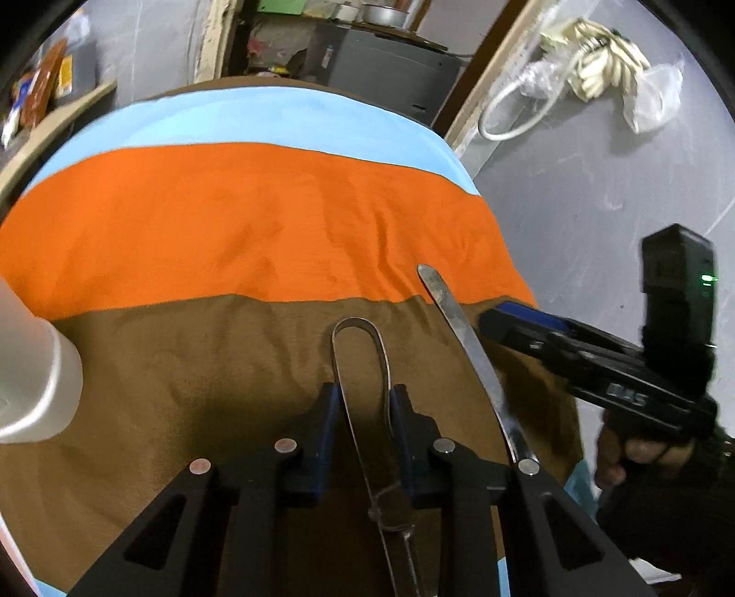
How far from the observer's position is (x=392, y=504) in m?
0.104

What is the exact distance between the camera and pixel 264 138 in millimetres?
197

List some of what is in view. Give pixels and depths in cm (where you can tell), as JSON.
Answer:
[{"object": "white utensil holder", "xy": [27, 372]}, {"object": "flat steel spoon", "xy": [464, 340], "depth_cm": 16.5}, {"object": "thin metal looped utensil", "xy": [362, 367], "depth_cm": 13.4}, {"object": "striped cloth", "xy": [257, 220], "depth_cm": 15.6}]

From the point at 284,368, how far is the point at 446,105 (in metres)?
0.950

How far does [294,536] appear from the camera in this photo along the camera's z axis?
8.6cm

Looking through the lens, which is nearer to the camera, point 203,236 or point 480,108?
point 203,236

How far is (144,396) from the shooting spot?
9.3cm

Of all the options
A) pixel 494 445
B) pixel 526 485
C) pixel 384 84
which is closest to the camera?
pixel 526 485

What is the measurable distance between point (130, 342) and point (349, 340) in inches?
4.37

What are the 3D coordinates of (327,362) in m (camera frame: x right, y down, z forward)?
(-0.017, 0.020, 0.130)

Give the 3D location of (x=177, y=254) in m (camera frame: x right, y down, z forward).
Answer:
(-0.102, -0.036, 0.129)

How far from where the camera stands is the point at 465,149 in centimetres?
71.2

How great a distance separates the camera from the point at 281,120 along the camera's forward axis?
0.714 feet

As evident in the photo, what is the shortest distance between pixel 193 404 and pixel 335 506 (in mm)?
73

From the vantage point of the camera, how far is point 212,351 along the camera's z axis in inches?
4.49

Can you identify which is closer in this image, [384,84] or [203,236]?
[203,236]

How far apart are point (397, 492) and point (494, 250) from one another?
0.225m

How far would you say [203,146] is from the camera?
16.9 cm
